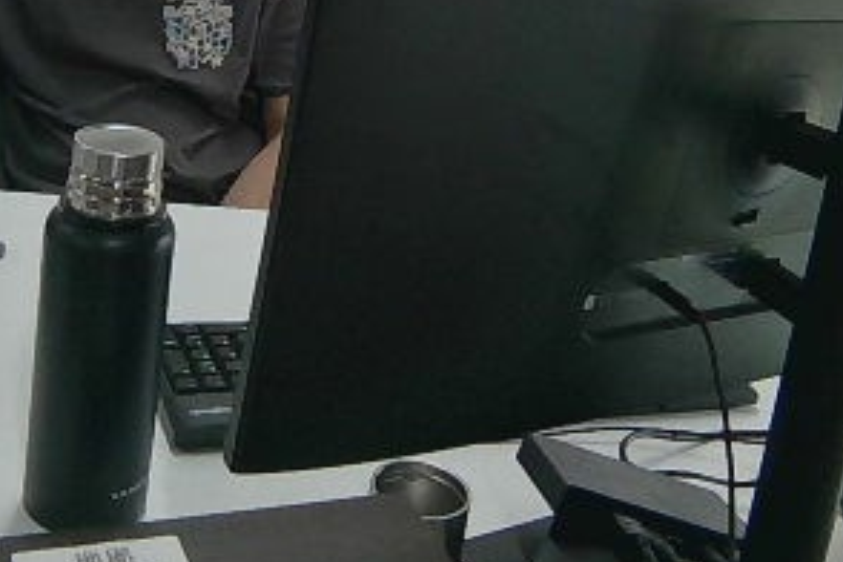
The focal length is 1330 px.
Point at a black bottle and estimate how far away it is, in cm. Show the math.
Pixel: (104, 270)
Edges: (39, 323), (158, 334)
Apparent size = √((158 - 39)² + (334 - 323)²) = 120 px
Physical size ≈ 6.4 cm
Depth = focal length · physical size / apparent size = 1330 · 6.4 / 120 = 70.9 cm
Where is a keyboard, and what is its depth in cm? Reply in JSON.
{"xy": [202, 354], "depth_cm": 91.7}
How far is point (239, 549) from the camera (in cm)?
64.3
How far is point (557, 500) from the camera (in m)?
0.73
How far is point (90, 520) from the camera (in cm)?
73.8
